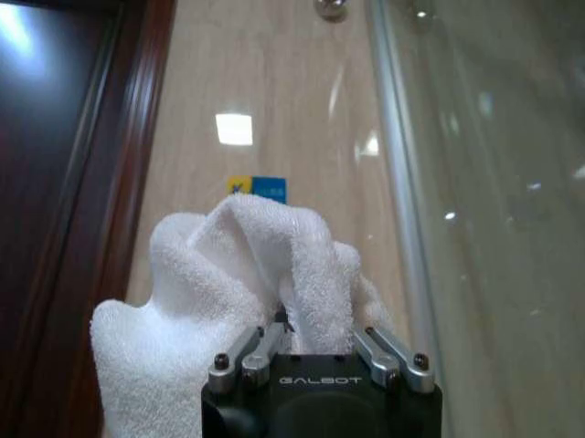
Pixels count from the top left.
Operator: Where along the depth axis is the spot at pixel 166,111, counting from the camera, in m?
Robot: The depth is 0.551 meters.
Operator: Which one is more in the foreground, the spot at pixel 389,192 or the spot at pixel 468,417?
Robot: The spot at pixel 468,417 is closer.
Operator: depth of the spot at pixel 361,146
Answer in m.
Robot: About 0.562 meters from the camera.
Operator: I want to know how far the spot at pixel 37,359 is from the camera. Answer in m.
Robot: About 0.397 meters from the camera.
Operator: Would the spot at pixel 412,118 be more than 0.4 meters from the camera in this shot? Reply YES or NO.
Robot: YES.
Operator: distance from the spot at pixel 412,118 to the spot at pixel 37,359, in m?
Robot: About 0.682 meters apart.
